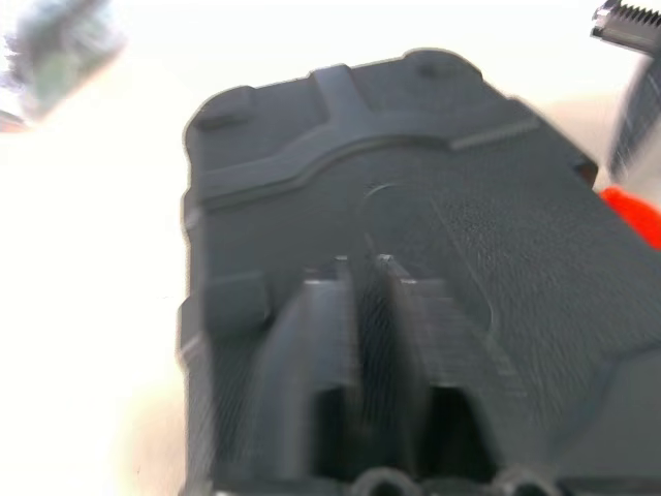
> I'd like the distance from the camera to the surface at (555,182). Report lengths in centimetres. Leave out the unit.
12.1
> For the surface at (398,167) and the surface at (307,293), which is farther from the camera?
surface at (398,167)
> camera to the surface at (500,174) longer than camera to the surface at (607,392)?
Yes
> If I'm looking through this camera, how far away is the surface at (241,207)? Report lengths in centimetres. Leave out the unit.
12.6
